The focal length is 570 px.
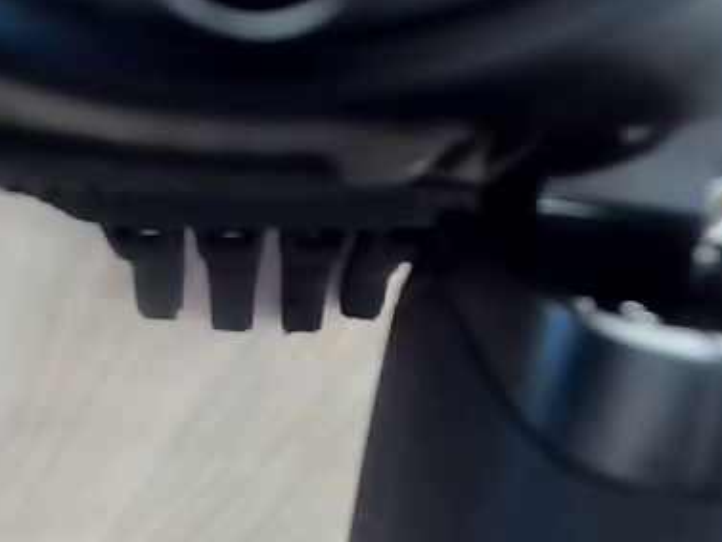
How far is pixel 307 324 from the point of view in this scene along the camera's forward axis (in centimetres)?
16.6

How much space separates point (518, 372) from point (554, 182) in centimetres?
2.1

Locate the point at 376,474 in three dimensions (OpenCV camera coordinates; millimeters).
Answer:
(2, 27, 75)

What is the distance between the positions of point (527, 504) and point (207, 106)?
58 mm

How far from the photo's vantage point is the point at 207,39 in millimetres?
51

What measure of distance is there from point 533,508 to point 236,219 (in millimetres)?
51

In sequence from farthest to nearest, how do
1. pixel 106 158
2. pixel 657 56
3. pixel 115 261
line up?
pixel 115 261, pixel 106 158, pixel 657 56

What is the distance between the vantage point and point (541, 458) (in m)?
0.066

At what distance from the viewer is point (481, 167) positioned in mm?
62

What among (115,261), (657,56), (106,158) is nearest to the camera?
(657,56)

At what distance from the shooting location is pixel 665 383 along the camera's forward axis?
0.211ft

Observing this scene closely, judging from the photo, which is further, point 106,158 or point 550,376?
point 106,158

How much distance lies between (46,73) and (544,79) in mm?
70

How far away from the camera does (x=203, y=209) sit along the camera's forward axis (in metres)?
0.069

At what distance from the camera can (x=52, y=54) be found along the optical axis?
82 millimetres

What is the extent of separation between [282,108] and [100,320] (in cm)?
14.5

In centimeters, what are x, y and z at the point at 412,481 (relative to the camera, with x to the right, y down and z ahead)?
(0.7, 2.7, 7.3)

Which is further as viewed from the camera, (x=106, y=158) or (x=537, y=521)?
(x=106, y=158)

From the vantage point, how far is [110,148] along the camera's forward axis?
0.294 ft

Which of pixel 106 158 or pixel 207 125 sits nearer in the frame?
pixel 207 125

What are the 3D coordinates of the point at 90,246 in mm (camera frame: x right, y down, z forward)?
(-77, -7, 156)

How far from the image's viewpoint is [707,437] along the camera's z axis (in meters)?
0.066
